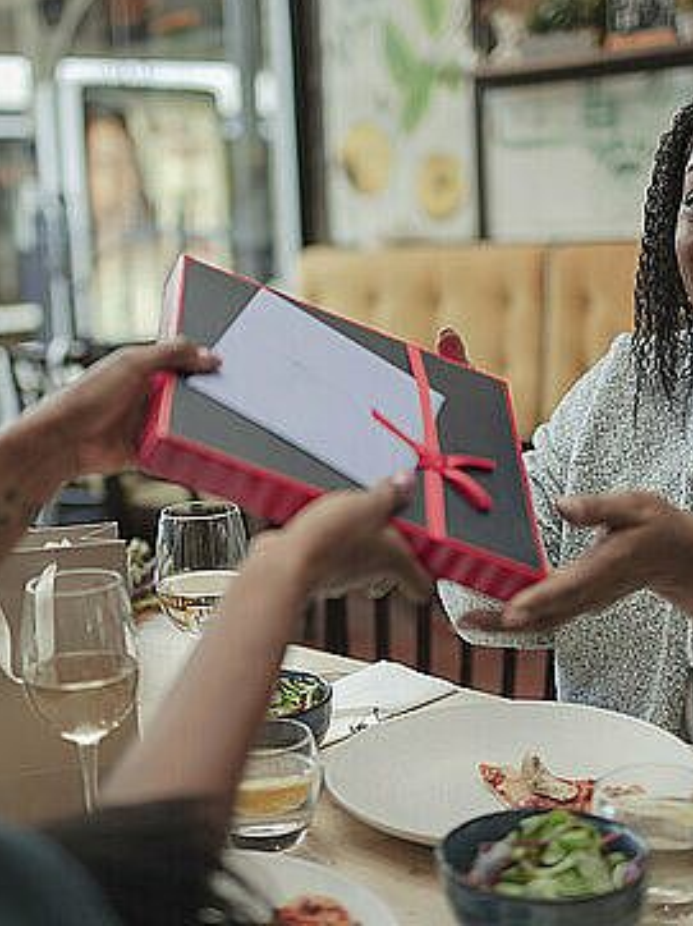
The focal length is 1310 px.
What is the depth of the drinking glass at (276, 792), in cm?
106.3
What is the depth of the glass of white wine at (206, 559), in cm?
140.9
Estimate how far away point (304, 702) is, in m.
1.307
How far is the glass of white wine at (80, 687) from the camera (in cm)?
103.1
